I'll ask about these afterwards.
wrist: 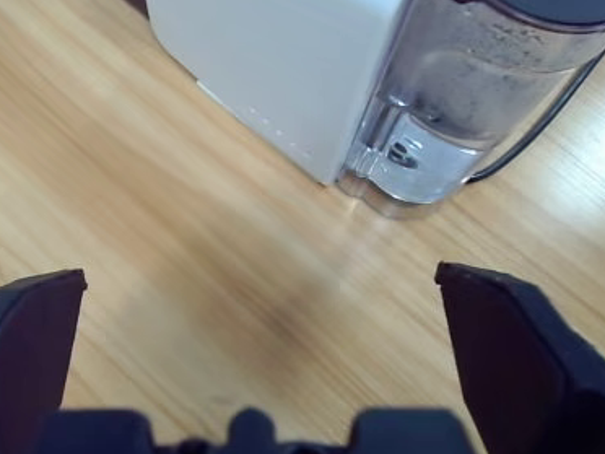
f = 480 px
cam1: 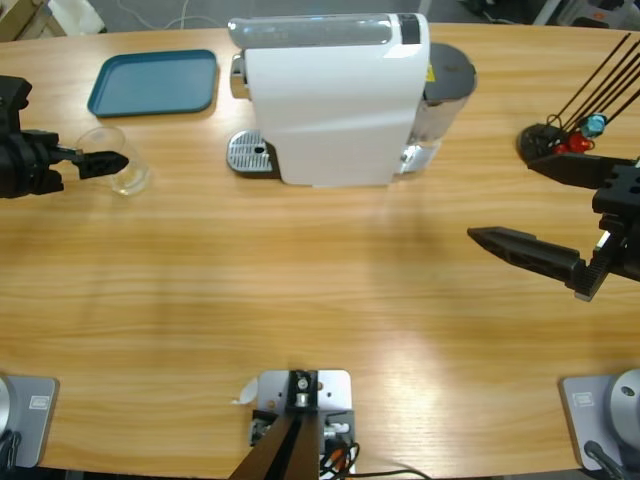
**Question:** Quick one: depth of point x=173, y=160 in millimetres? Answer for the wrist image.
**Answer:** 335

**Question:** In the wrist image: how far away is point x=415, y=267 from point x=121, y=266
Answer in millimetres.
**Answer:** 191

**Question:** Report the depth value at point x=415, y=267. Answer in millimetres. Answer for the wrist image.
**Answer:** 327

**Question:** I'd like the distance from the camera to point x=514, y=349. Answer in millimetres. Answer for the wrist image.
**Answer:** 91

